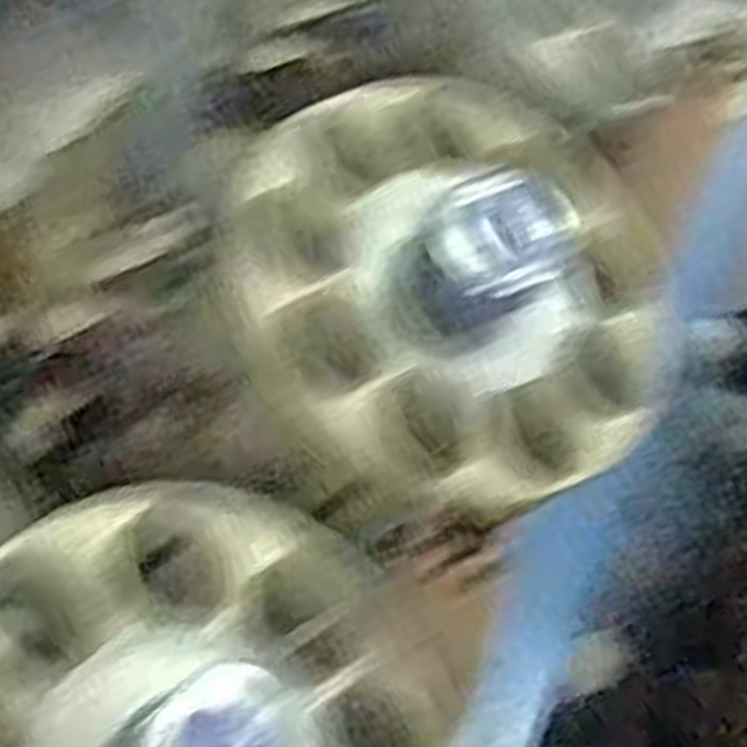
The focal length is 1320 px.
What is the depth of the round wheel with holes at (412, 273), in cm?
72.5
